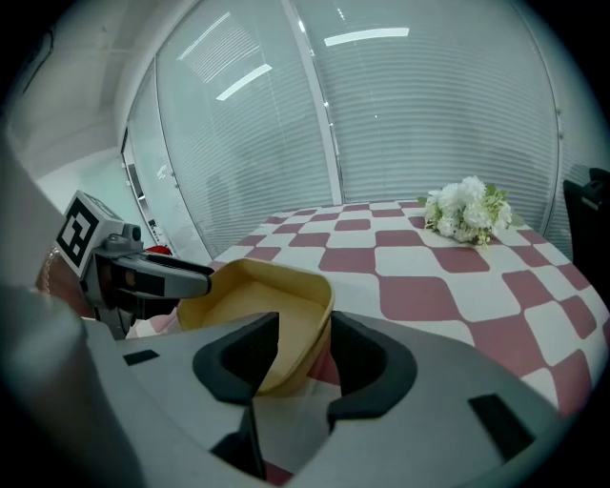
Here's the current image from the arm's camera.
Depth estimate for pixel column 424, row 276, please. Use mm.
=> 151 mm
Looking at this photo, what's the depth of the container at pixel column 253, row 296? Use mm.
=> 165 mm
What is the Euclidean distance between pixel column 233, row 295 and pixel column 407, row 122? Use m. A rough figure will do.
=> 0.64 m
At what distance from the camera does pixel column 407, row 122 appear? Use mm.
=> 322 mm
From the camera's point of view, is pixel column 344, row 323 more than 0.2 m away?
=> no
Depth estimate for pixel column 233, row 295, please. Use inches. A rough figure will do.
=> 7 in
